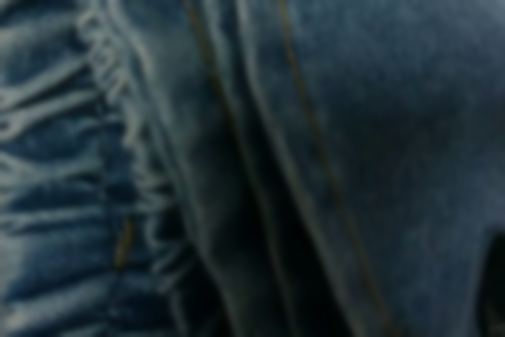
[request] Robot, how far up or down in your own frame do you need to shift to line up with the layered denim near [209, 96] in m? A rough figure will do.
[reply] Up by 0.04 m
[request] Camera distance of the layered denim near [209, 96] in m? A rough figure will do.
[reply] About 0.09 m
